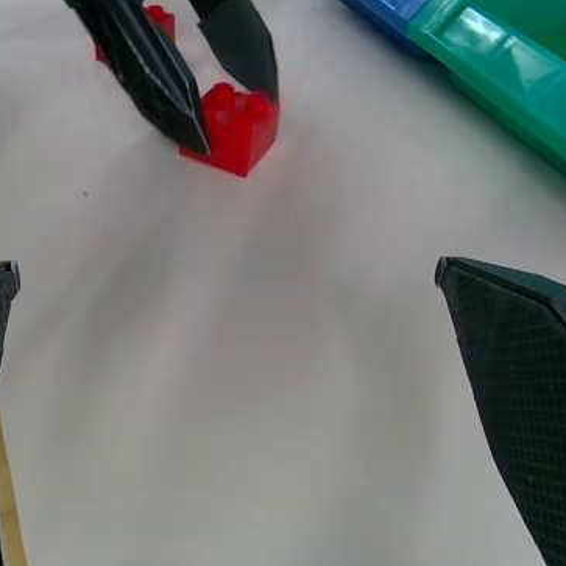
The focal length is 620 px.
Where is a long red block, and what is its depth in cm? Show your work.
Pixel: (244, 119)
Edges: (219, 169), (246, 94)
Size in the image = sqrt((246 - 219)^2 + (169 - 94)^2) = 80 px
Actual size: about 3.2 cm
Depth = focal length * actual size / size in the image = 620 * 3.2 / 80 = 24.8 cm
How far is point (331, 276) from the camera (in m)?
0.212
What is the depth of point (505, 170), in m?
0.251
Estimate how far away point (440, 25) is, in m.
0.272
